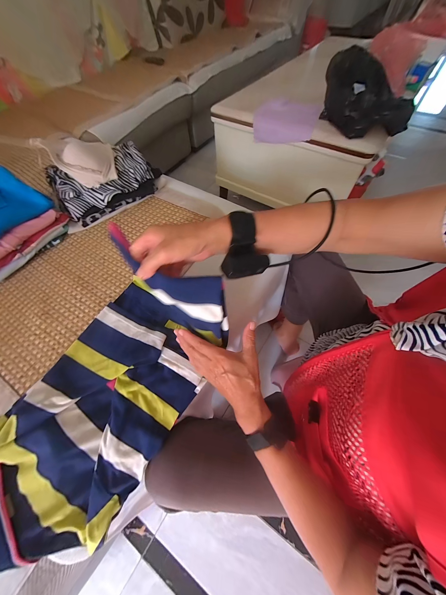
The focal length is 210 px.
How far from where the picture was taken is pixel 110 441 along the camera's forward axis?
0.311m

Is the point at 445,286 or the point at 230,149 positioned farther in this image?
the point at 230,149

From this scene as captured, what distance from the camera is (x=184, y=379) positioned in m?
0.372

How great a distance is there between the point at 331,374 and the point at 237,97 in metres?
1.373

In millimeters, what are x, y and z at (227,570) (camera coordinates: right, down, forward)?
(13, 719, 548)

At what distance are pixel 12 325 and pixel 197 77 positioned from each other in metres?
1.545

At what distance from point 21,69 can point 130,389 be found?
5.564ft

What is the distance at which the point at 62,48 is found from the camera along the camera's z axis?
1094 millimetres

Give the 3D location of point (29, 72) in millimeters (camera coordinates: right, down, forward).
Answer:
(-989, -1151, 1061)

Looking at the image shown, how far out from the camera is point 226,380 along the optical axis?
0.322 meters

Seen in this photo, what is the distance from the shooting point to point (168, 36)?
1390 mm

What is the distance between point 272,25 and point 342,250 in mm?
2468

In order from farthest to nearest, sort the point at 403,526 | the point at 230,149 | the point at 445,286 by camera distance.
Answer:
1. the point at 230,149
2. the point at 445,286
3. the point at 403,526

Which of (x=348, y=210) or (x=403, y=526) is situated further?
(x=348, y=210)

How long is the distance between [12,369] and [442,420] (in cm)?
59.6

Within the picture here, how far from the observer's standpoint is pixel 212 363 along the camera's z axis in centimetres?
33.3

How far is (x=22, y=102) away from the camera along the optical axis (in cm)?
102.8

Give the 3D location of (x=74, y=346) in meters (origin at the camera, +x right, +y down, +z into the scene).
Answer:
(-0.276, 0.091, 0.386)

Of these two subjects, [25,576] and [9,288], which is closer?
[25,576]

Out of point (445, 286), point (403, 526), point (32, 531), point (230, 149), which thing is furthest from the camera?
point (230, 149)

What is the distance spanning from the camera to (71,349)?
15.07 inches

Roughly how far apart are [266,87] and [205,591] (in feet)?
6.445

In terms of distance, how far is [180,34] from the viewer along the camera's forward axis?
1393mm
